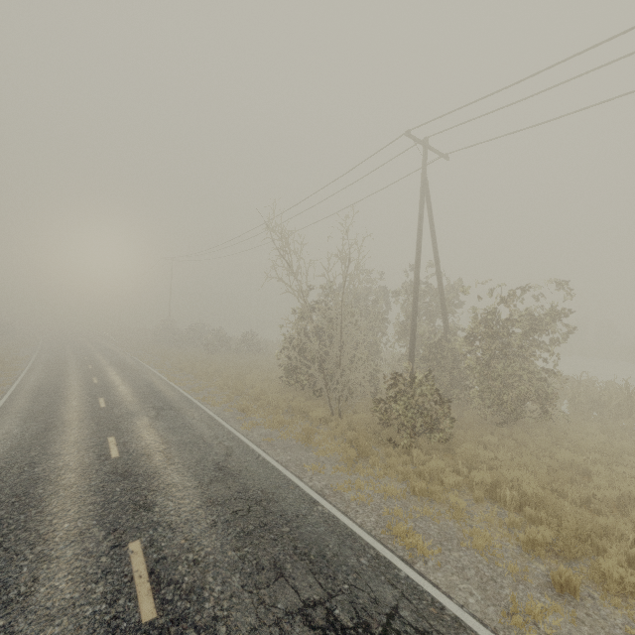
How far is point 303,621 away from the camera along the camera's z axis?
13.9ft

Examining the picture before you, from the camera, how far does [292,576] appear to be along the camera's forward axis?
16.3ft

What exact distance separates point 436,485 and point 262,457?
4759 millimetres

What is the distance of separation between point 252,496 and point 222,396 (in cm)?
1025

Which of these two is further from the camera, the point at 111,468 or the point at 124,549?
the point at 111,468

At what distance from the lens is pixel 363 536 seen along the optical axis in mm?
6059

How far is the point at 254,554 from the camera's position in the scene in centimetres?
543

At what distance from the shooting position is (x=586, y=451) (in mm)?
10016

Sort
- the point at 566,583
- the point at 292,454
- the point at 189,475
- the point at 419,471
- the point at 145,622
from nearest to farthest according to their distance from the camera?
1. the point at 145,622
2. the point at 566,583
3. the point at 189,475
4. the point at 419,471
5. the point at 292,454

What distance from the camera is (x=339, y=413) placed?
13.2m

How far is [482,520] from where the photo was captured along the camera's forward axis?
6.81m

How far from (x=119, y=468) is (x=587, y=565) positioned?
10306 mm

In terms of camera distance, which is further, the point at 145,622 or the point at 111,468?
the point at 111,468

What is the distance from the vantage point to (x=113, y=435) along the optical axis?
1051 cm

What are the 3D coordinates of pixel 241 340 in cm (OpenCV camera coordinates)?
(-783, 241, 3275)

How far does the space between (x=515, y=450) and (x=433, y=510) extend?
490 cm

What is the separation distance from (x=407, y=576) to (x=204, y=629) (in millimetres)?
3081

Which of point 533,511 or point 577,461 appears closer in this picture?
point 533,511

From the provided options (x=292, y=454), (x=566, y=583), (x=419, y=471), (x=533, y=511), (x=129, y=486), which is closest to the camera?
(x=566, y=583)

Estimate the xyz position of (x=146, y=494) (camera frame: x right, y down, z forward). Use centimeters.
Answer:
(-383, 397, 711)

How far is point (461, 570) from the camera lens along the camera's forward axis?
18.0 ft

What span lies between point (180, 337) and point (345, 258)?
31406 mm
